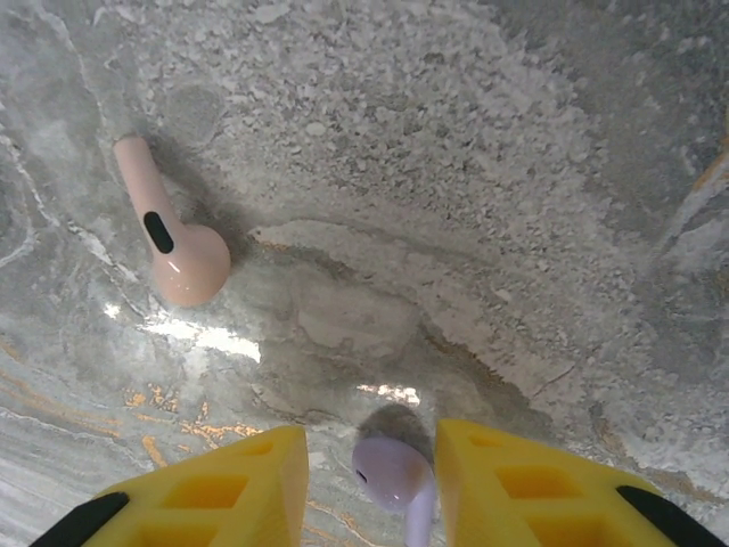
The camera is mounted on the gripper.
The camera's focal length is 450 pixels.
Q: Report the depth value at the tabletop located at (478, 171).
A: 3.2 in
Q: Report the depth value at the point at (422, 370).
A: 3.8 in
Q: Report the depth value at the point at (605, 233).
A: 3.3 in
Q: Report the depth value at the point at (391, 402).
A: 3.9 in
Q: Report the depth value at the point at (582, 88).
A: 3.0 in
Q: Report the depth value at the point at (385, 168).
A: 3.3 in
